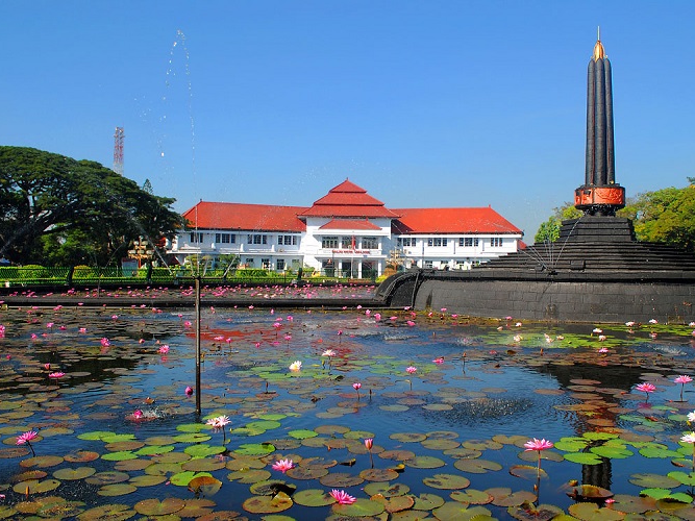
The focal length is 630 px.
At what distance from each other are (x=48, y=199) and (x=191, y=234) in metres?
22.6

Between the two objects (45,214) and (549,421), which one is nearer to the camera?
(549,421)

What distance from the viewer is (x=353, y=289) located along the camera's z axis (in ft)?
103

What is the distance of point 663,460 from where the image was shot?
4.05 m

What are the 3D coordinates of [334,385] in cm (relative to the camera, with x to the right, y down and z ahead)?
(-13, 128, 645)

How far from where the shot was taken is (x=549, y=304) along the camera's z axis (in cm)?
1334

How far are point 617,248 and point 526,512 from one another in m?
13.7

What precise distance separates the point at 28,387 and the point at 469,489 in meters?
4.77

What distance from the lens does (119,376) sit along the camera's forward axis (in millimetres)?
6953

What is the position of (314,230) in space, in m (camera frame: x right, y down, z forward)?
(-3.19, -2.86, 60.50)

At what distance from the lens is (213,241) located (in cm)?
5660

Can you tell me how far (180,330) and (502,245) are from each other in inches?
2075

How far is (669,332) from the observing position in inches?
437

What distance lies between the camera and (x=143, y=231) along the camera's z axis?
35.0 metres

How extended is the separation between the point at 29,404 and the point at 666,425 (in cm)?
535

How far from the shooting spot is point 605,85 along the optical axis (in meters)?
17.6

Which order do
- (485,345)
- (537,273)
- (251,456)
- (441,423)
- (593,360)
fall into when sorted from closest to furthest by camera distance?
(251,456) → (441,423) → (593,360) → (485,345) → (537,273)

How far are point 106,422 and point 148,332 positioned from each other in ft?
21.5

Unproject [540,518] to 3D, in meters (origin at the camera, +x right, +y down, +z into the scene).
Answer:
(0.97, 1.30, 3.11)

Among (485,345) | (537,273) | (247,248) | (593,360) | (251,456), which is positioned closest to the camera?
(251,456)

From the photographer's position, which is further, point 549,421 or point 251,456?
point 549,421

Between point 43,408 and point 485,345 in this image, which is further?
point 485,345

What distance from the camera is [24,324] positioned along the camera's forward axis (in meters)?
12.4
